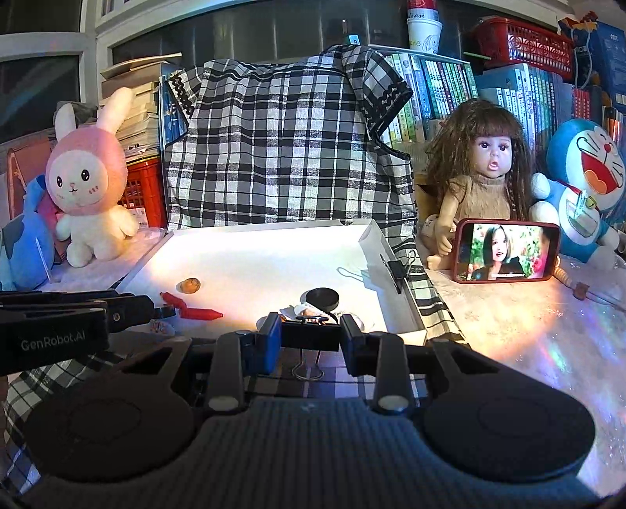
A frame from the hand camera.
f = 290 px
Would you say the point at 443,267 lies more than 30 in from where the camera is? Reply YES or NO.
NO
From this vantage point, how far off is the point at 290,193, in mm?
424 mm
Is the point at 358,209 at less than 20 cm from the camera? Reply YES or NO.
NO
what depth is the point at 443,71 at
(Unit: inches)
16.2 in
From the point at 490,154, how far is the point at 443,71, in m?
0.219 m
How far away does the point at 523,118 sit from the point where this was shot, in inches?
14.6 in
